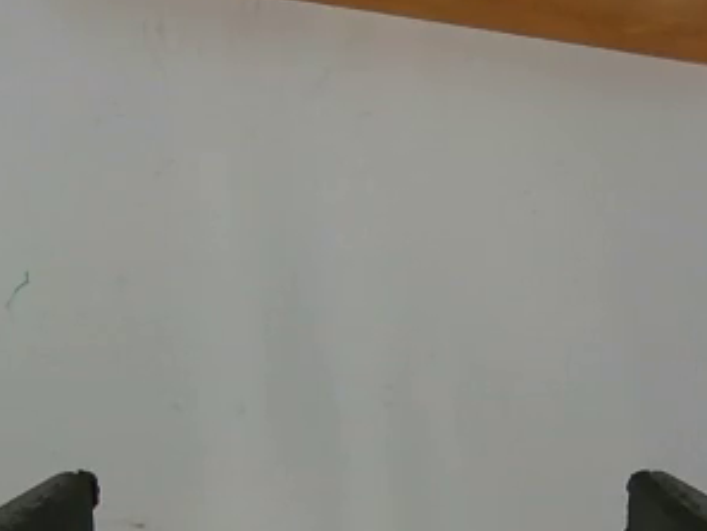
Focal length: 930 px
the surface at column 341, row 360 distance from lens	39.9 cm.
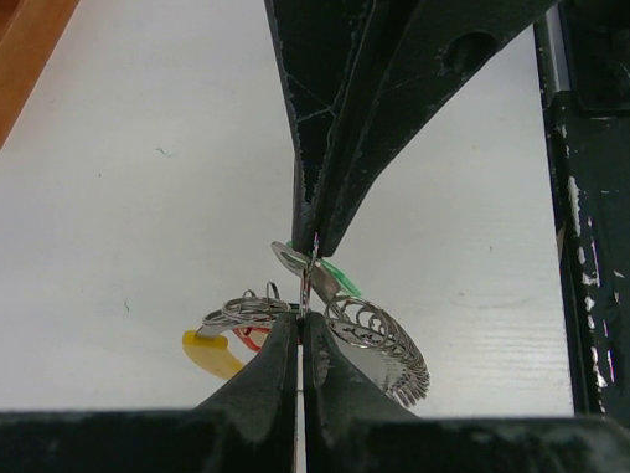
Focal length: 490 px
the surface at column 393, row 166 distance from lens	37.6 cm.
